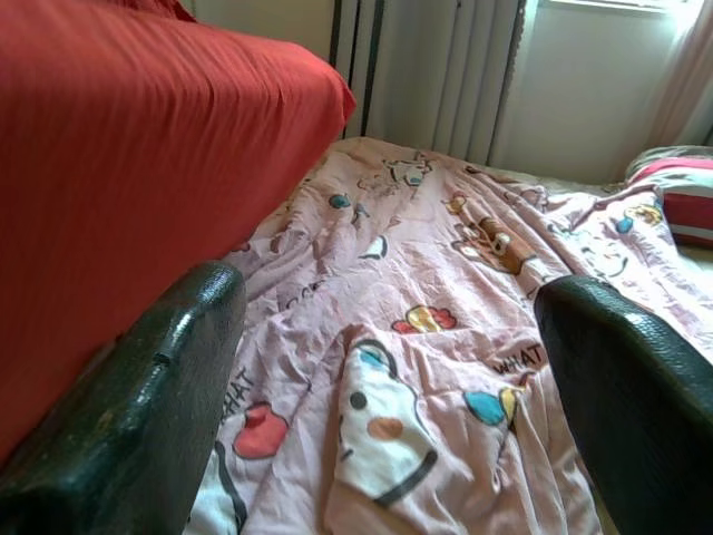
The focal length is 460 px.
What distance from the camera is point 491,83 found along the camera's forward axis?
1.36m

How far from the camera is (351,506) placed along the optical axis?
355 millimetres

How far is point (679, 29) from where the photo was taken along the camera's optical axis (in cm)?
125.5

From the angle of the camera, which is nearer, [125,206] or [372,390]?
[125,206]

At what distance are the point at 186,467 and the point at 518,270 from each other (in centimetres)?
81.8

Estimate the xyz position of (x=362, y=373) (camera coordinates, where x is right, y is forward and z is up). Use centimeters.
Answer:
(0.1, 45.9, -10.9)

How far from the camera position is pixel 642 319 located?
7.3 centimetres

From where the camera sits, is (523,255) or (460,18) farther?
(460,18)

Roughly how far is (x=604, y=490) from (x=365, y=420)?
1.135ft

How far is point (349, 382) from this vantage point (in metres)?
0.45

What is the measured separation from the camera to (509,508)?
0.39m

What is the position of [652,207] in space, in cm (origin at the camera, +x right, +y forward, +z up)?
(65.8, 101.0, 13.4)

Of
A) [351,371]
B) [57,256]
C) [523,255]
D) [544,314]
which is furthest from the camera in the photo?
[523,255]

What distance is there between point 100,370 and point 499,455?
0.43 metres

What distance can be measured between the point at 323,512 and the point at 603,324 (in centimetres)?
36.0

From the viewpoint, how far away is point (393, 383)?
45.7cm

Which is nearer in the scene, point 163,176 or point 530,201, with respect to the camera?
point 163,176

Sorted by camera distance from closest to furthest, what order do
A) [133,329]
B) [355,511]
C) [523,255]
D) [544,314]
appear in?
[133,329]
[544,314]
[355,511]
[523,255]

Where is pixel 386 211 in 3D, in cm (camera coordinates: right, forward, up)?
(5.3, 98.1, 12.2)

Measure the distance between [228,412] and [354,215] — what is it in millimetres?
531

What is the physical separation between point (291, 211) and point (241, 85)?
1.808 feet

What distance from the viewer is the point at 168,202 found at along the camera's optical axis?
0.956 feet

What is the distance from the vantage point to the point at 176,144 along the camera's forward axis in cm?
25.4
